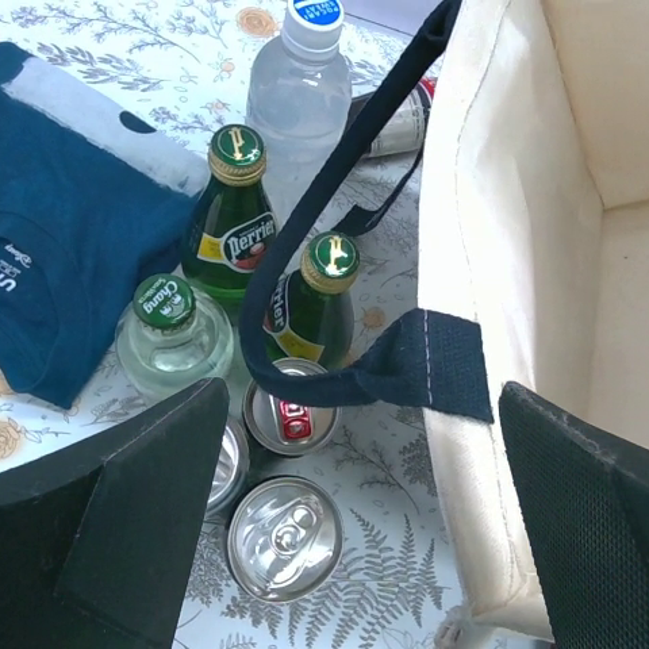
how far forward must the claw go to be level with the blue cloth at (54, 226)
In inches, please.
8.8 inches.
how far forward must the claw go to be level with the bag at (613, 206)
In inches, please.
9.0 inches.
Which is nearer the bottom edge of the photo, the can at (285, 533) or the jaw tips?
The can at (285, 533).
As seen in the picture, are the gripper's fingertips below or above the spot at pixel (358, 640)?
Above.
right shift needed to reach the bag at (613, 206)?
Yep.
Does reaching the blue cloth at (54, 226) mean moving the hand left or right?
Left.
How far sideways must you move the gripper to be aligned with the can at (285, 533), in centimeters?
3.4 centimeters to the left.
